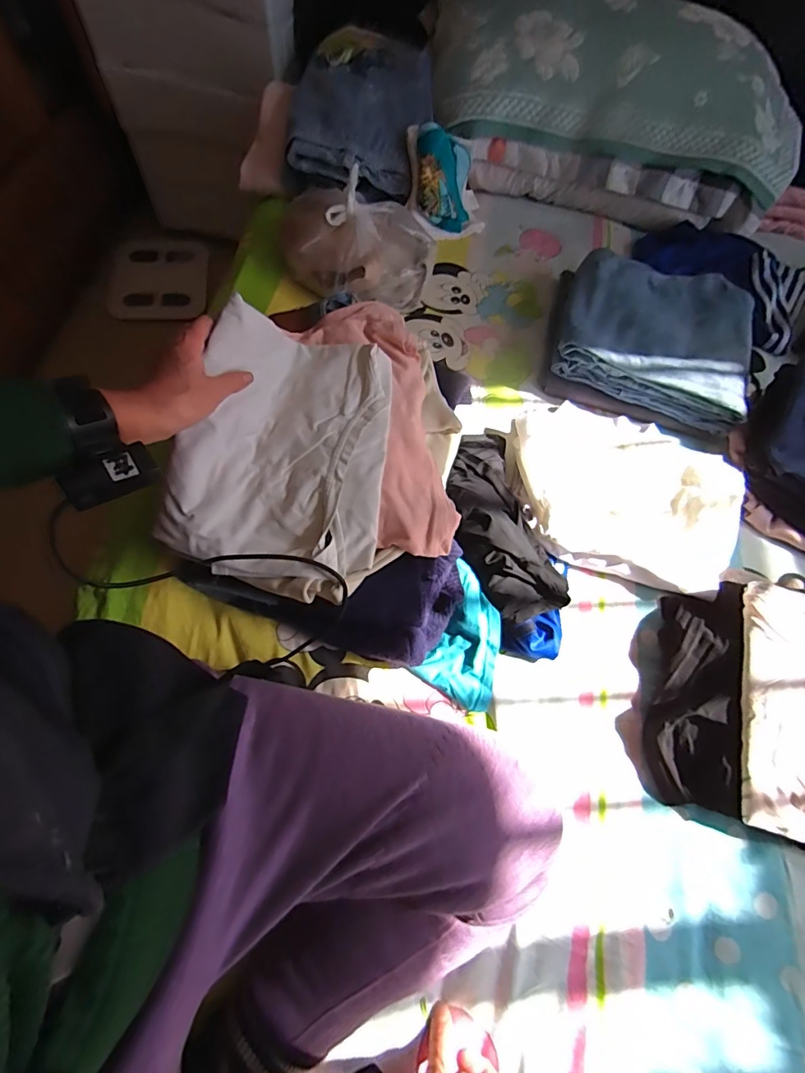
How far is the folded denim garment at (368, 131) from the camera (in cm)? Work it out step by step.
Edge pixels: (373, 38), (373, 200)
True size ≈ 29.9 cm
Size in the image = 200 - 38 = 162 px
Focal length ≈ 470 px
Depth = focal length * true size / size in the image = 470 * 29.9 / 162 = 86.7 cm
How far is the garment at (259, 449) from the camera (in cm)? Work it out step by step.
Edge pixels: (358, 344), (272, 593)
True size ≈ 28.4 cm
Size in the image = sqrt((358 - 272)^2 + (593 - 344)^2) = 263 px
Depth = focal length * true size / size in the image = 470 * 28.4 / 263 = 50.8 cm
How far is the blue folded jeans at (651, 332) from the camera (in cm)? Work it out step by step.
Edge pixels: (558, 316), (750, 366)
True size ≈ 33.0 cm
Size in the image = sqrt((750 - 558)^2 + (366 - 316)^2) = 198 px
Depth = focal length * true size / size in the image = 470 * 33.0 / 198 = 78.3 cm
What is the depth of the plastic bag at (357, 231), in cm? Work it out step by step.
Edge pixels: (281, 243), (433, 243)
True size ≈ 25.3 cm
Size in the image = 433 - 281 = 152 px
Depth = focal length * true size / size in the image = 470 * 25.3 / 152 = 78.2 cm
